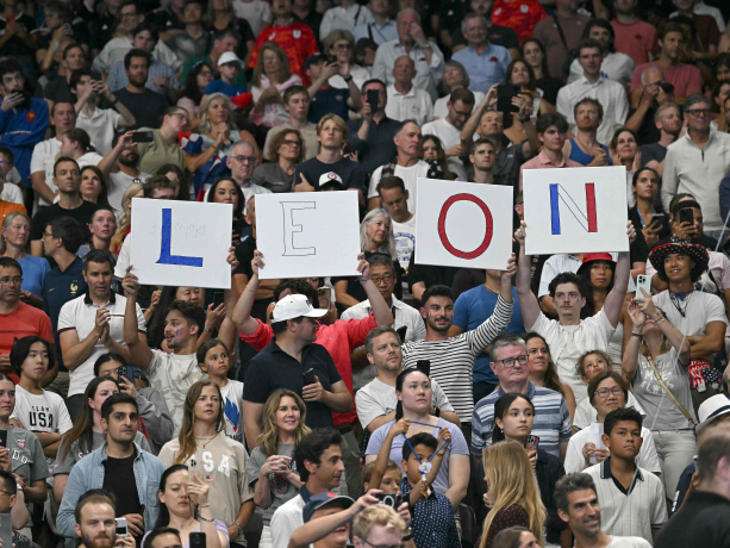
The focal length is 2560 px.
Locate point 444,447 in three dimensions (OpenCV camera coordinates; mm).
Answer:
(439, 954, 14101)

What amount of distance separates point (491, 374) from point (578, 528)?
181 inches

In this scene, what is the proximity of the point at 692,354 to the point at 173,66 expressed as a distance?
39.8ft

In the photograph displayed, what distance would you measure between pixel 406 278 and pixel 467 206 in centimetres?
217

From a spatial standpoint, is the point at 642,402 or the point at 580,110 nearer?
the point at 642,402

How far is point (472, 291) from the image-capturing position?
1790 centimetres

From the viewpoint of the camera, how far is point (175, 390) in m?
16.5

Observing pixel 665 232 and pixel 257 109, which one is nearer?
pixel 665 232

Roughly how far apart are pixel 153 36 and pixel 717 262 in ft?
34.1

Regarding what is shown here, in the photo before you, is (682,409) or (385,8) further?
(385,8)

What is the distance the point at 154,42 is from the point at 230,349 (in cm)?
1123

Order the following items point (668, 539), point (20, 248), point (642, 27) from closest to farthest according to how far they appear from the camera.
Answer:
point (668, 539) < point (20, 248) < point (642, 27)

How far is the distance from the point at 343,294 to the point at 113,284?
5.69ft

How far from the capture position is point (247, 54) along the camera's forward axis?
28.7m

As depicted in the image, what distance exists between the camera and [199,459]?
14.5 metres

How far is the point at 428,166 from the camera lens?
22015 mm

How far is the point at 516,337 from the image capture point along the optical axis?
15420 millimetres

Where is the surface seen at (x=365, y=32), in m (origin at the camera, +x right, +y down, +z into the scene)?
(0.00, -2.67, 28.39)

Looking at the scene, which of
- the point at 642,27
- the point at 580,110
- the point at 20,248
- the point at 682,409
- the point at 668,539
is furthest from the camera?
the point at 642,27

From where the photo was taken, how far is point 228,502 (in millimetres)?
14369

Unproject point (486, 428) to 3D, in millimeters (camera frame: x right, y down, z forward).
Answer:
(709, 901, 14959)

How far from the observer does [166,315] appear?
1797 centimetres

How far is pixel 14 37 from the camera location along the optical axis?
29.0 meters
